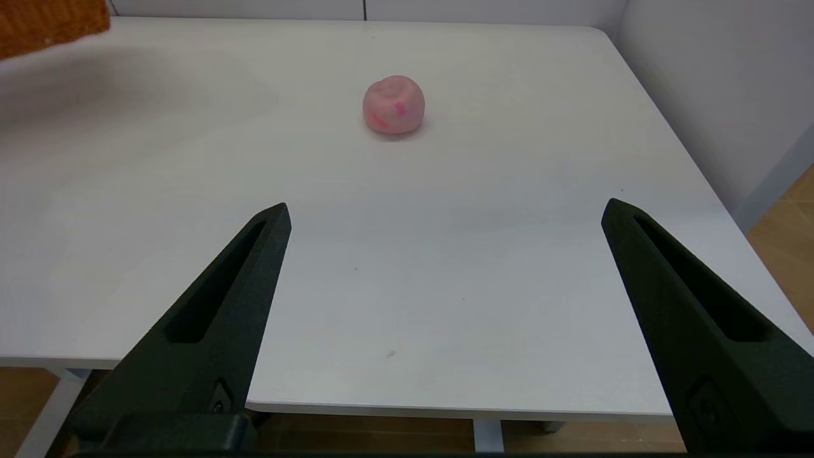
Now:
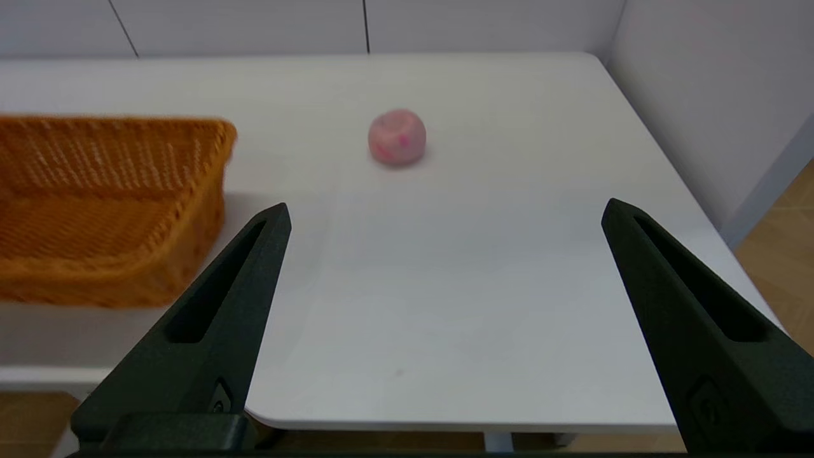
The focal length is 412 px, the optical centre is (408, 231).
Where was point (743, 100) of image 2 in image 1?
[763, 77]
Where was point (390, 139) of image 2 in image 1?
[387, 107]
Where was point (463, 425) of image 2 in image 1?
[457, 412]
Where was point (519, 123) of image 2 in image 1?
[523, 97]
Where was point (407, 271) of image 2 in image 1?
[401, 247]
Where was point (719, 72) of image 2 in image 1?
[738, 48]
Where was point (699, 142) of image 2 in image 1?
[711, 122]
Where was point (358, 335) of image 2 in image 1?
[346, 313]
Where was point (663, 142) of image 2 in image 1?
[672, 123]
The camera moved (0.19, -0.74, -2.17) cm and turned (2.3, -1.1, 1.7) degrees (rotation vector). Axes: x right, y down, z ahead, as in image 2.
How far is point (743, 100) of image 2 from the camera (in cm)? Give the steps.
Same point in image 1: (763, 77)
Lens distortion: small
Without the rotation = (763, 77) rotated by (-2.3, 1.1, -1.7) degrees = (767, 83)
Shift in x = 767 - 743 = 24 px
Pixels from centre = 767 - 408 = 359 px
Depth = (focal length × move right - pixels from centre × move ahead) / shift = (412 × 0.19 - 359 × (-2.17)) / 24 = (78.28 - (-779.03)) / 24 = 857.31 / 24 = 35.7 cm
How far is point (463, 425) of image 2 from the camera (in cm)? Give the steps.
Same point in image 1: (457, 412)
Lens distortion: small
Without the rotation = (457, 412) rotated by (-2.3, 1.1, -1.7) degrees = (472, 431)
Shift in x = 472 - 463 = 9 px, too small to triangulate
Estimated depth ≈ 23.9 cm
